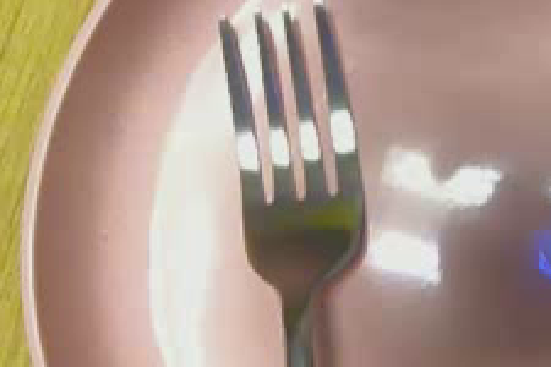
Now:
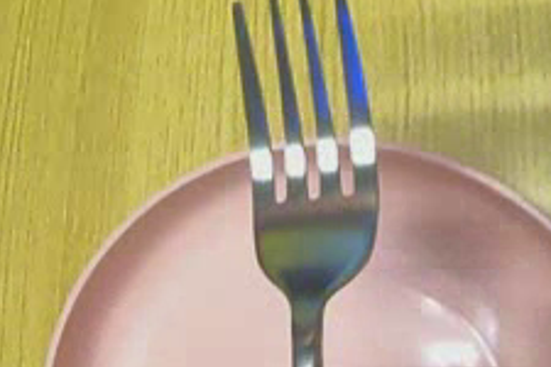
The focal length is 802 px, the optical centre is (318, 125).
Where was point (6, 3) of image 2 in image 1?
out of view
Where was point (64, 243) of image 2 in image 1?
out of view
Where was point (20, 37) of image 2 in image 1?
out of view
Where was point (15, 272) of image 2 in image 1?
out of view
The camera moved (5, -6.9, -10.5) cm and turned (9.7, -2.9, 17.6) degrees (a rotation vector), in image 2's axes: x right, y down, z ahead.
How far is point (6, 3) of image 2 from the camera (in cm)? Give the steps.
Match in image 1: out of view, so can't triangulate
Depth ~ 34.2 cm
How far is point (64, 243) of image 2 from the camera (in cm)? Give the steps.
Match in image 1: out of view, so can't triangulate
Depth ~ 29.0 cm
